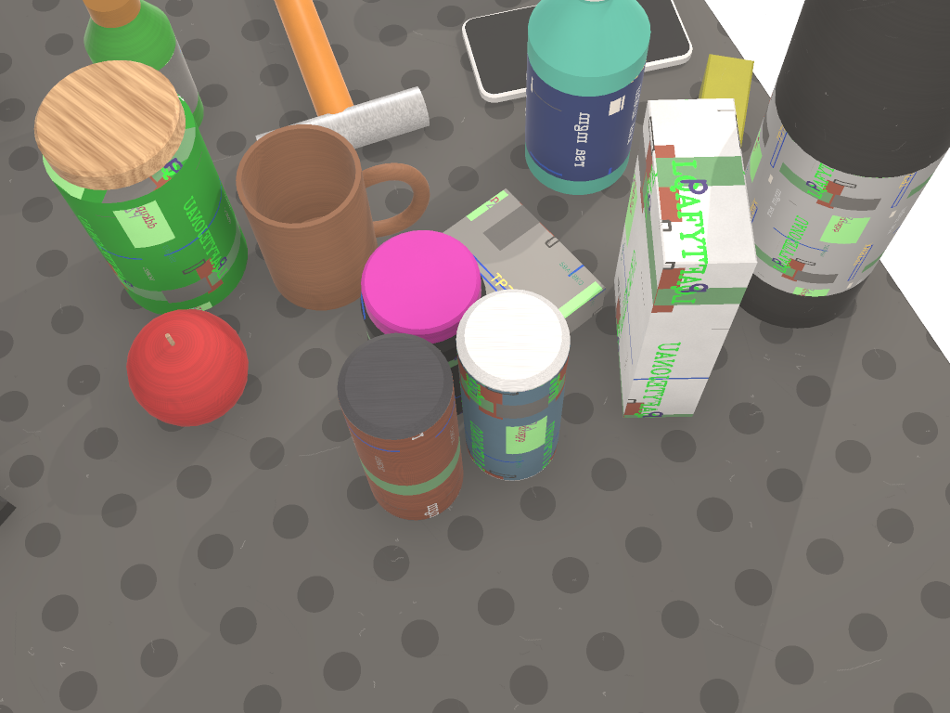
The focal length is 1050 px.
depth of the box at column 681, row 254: 45 cm
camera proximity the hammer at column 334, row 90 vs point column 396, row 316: Point column 396, row 316
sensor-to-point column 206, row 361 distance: 57 cm
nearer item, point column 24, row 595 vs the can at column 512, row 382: The can at column 512, row 382
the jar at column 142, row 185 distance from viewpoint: 53 cm
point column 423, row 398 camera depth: 47 cm
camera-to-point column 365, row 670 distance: 55 cm
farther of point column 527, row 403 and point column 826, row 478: Point column 826, row 478
